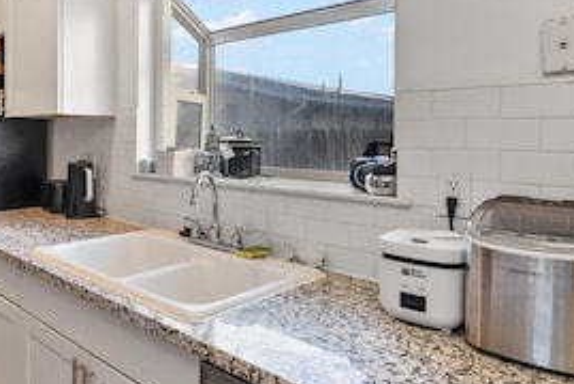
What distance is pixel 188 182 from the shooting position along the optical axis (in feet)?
6.53

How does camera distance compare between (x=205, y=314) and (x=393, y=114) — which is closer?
(x=205, y=314)

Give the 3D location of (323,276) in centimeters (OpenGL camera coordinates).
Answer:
(8, -24, -154)

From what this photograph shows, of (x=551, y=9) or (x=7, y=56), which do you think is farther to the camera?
(x=7, y=56)

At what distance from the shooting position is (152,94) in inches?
86.7

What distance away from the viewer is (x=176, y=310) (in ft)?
3.76

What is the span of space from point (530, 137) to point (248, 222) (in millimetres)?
894

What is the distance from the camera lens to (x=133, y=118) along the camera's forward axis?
7.09 feet

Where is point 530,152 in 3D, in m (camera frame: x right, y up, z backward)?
(0.54, 0.11, -1.30)

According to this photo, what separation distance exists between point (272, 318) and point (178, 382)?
252mm

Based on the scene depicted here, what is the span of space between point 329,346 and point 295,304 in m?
0.25

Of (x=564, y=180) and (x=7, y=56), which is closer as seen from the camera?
(x=564, y=180)

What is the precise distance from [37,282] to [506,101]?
4.71ft

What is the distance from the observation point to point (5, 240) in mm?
1706

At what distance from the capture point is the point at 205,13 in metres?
2.19

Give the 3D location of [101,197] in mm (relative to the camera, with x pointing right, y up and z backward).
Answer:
(-950, -24, -2334)

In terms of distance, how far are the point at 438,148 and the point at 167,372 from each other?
896mm

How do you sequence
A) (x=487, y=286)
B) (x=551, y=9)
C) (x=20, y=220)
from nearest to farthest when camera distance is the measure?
(x=487, y=286) → (x=551, y=9) → (x=20, y=220)

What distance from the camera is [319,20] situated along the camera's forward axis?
1897mm

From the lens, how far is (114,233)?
1.95m

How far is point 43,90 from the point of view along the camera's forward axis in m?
2.04

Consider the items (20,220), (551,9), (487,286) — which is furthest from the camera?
(20,220)

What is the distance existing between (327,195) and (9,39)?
1.82 meters
